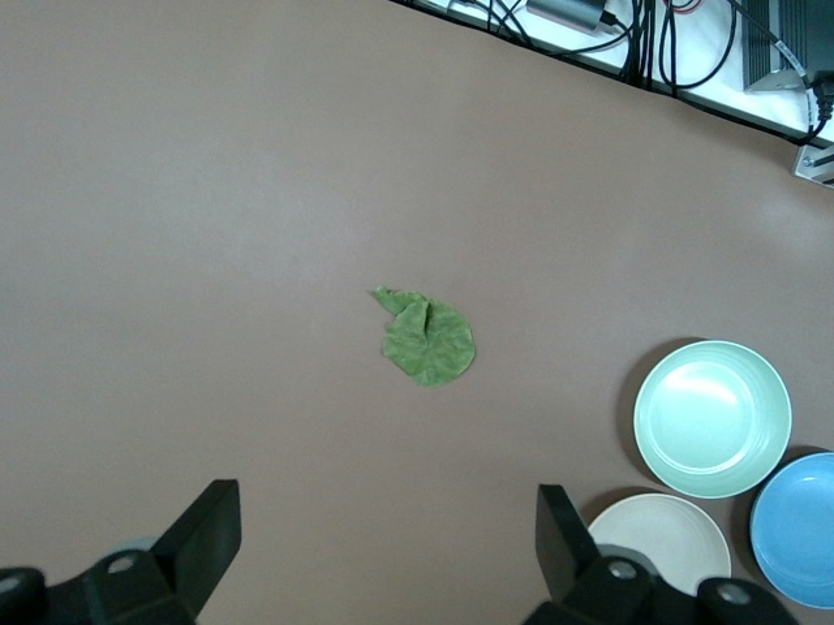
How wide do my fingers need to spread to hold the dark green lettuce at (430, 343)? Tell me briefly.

The breadth of the dark green lettuce at (430, 343) is about 0.112 m.

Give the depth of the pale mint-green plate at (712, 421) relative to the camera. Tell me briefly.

The z-distance from the camera to the pale mint-green plate at (712, 421) is 0.639 m.

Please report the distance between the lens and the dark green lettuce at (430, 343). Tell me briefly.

The dark green lettuce at (430, 343) is at a depth of 0.639 m.

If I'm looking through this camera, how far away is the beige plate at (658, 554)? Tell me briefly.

The beige plate at (658, 554) lies at roughly 0.638 m from the camera.

